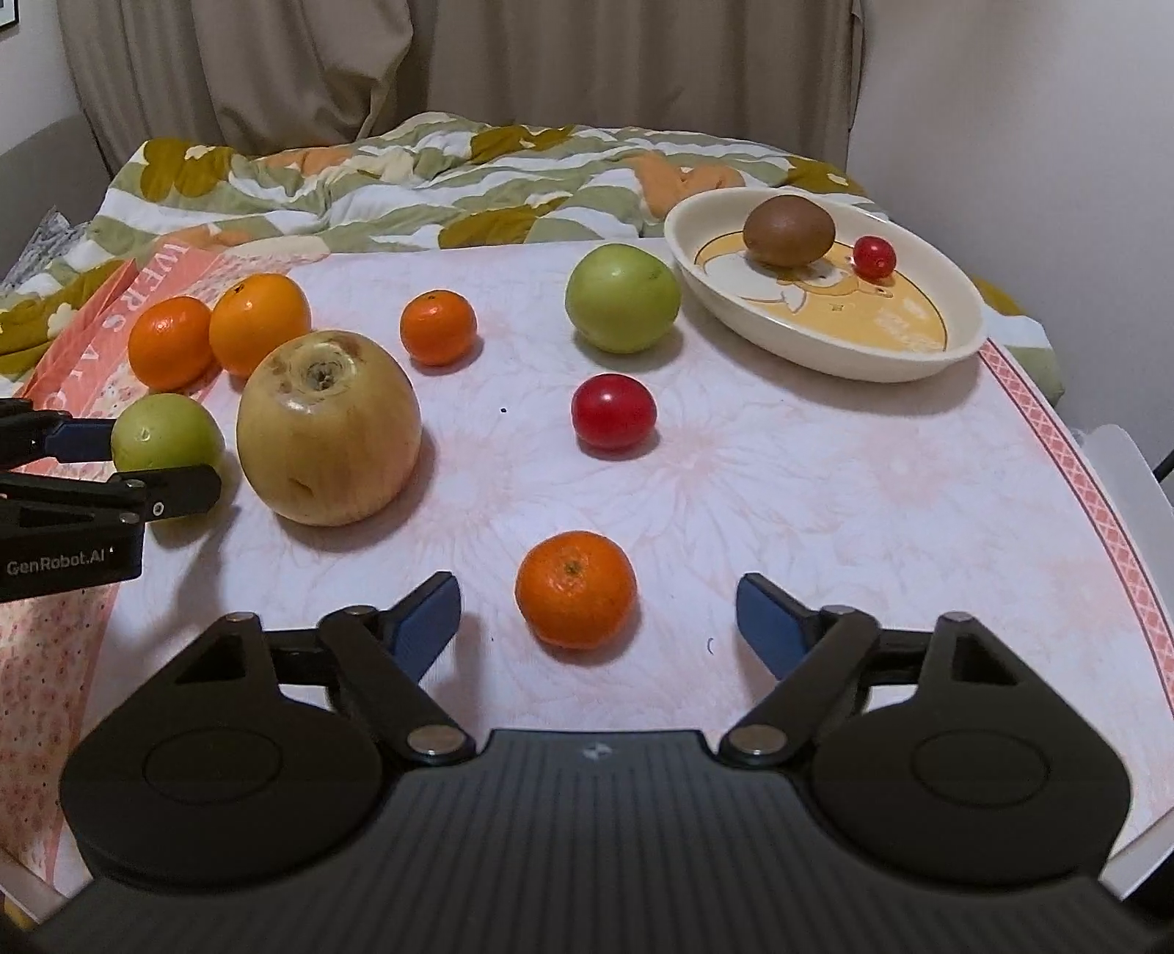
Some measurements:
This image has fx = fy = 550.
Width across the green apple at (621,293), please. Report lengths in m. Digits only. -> 0.051
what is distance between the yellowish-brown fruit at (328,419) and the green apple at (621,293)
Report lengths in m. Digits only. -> 0.136
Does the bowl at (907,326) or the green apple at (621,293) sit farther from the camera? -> bowl
